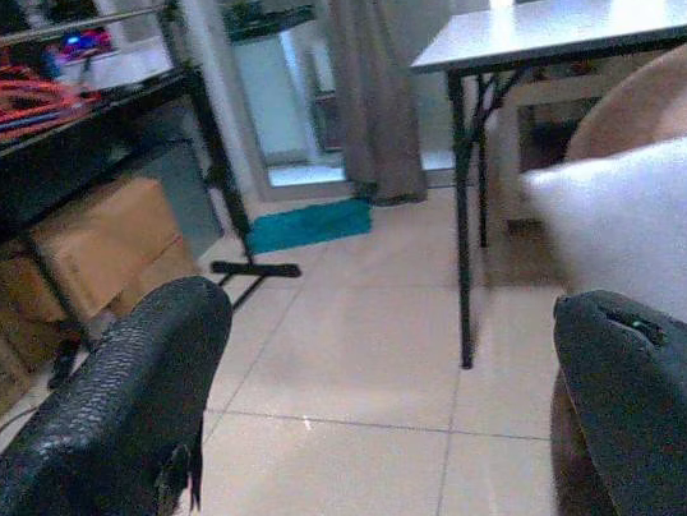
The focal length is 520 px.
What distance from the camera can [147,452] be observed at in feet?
0.217

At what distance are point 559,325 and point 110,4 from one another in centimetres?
165.2

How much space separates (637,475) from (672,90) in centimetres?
67.9

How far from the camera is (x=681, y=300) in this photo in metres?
0.329

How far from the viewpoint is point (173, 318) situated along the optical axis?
0.248 ft

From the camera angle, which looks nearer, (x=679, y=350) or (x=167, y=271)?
(x=679, y=350)

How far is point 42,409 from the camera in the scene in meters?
0.060

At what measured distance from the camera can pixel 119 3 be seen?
1461 millimetres

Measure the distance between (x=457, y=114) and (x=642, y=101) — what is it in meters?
0.372

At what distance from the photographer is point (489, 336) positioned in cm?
128.6

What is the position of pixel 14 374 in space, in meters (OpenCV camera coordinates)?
(-0.904, 0.322, 1.431)

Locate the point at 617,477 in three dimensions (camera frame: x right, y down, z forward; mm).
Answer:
(40, 32, 74)

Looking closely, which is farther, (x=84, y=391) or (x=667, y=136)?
(x=667, y=136)

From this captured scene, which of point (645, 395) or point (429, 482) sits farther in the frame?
point (429, 482)

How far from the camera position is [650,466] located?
0.223 ft

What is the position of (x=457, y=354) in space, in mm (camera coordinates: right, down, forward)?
(279, 235, 1255)

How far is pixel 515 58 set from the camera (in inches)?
33.34

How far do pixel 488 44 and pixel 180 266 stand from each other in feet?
3.732

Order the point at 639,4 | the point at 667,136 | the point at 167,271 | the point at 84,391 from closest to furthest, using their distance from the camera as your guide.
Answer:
the point at 84,391 → the point at 667,136 → the point at 639,4 → the point at 167,271

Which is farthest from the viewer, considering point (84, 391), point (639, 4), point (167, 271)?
point (167, 271)

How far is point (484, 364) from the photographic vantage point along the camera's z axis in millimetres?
1209

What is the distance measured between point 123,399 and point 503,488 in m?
1.019
